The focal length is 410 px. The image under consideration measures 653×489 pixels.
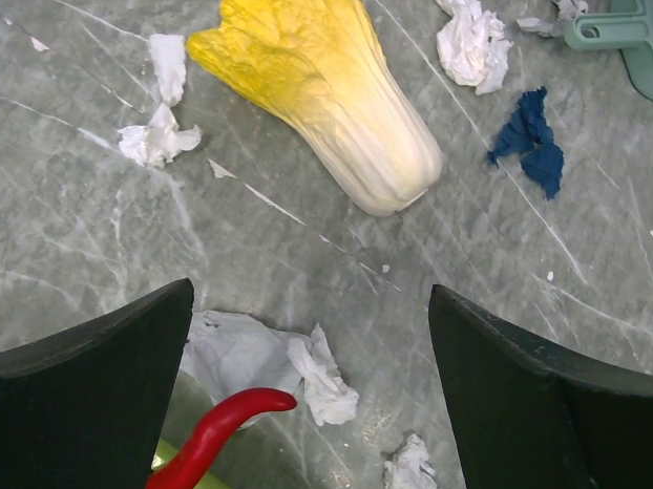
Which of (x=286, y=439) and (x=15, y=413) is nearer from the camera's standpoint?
(x=15, y=413)

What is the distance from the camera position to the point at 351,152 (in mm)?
291

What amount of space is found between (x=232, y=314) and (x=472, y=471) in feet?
0.793

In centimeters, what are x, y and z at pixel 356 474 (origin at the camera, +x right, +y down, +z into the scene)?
(2.3, 17.9, 31.6)

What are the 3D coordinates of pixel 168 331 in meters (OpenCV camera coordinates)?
(-0.048, 0.026, 0.125)

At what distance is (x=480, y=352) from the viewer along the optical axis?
0.099 meters

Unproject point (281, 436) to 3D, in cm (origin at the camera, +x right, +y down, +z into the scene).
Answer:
(-3.5, 14.9, 31.8)

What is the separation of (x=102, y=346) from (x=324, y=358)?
0.800 ft

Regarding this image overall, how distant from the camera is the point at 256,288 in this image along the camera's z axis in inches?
13.16

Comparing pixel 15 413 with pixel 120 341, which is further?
pixel 120 341

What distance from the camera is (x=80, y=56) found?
1.168 feet

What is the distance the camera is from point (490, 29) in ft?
1.214

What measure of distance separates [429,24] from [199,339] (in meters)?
0.345

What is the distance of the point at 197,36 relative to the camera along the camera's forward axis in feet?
0.955

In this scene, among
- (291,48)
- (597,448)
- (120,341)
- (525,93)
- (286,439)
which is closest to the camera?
(597,448)

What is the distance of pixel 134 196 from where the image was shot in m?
0.340

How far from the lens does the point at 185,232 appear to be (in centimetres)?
33.8

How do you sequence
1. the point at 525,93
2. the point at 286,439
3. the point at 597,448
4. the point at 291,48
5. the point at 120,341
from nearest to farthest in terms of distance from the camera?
the point at 597,448 < the point at 120,341 < the point at 291,48 < the point at 286,439 < the point at 525,93

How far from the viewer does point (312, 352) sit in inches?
12.50

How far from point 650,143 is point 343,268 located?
30.7 centimetres

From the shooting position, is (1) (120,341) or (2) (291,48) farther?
(2) (291,48)

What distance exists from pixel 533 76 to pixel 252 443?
1.322 feet

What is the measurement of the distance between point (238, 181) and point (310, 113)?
0.300 feet
